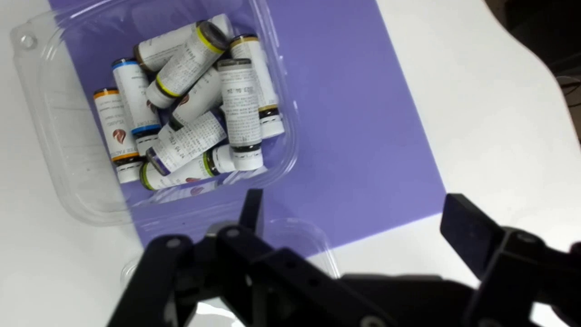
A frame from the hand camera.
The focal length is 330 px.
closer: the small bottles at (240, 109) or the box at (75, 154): small bottles
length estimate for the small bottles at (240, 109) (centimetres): 8
